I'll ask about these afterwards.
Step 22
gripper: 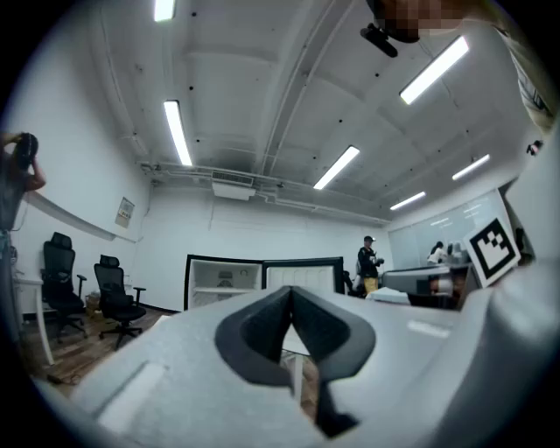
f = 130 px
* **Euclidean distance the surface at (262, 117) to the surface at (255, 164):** 4 feet
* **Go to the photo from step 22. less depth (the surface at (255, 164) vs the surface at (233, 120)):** the surface at (233, 120)
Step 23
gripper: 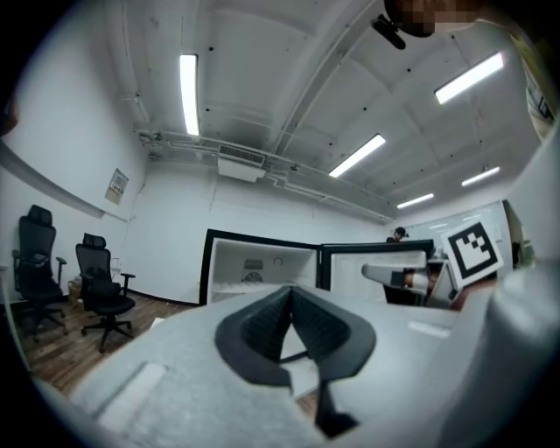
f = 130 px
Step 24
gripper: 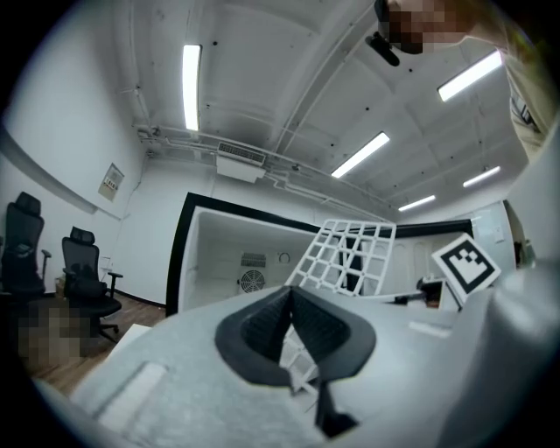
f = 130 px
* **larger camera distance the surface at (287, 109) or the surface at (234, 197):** the surface at (234, 197)
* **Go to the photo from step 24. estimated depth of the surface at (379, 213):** 14 feet
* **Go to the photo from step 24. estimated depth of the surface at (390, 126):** 6 feet
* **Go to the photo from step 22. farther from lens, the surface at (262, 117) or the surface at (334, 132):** the surface at (334, 132)
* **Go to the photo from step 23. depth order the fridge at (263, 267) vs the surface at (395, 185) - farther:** the surface at (395, 185)
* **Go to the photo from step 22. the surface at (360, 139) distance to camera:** 8 feet
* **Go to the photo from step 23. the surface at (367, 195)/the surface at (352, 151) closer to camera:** the surface at (352, 151)
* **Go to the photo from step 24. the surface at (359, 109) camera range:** 6 feet
